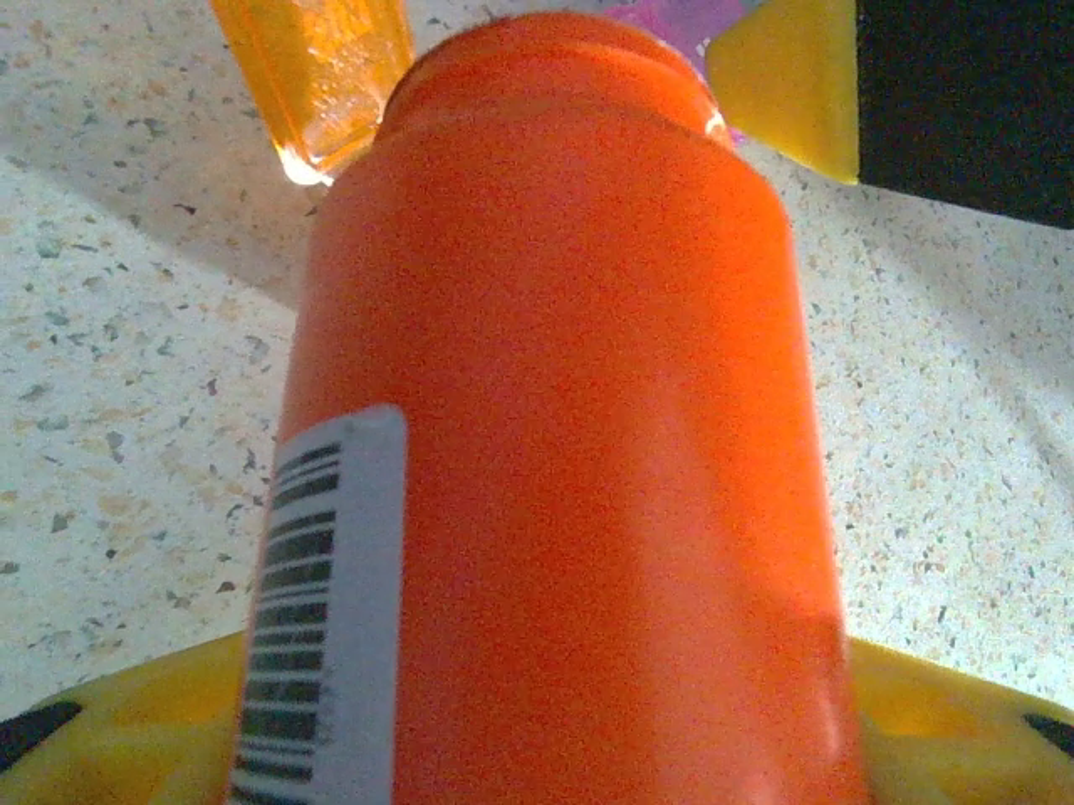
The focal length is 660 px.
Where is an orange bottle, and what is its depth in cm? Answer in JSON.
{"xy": [554, 438], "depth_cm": 4.6}
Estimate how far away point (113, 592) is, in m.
0.103
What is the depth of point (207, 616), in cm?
10.8
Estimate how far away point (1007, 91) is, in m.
0.092
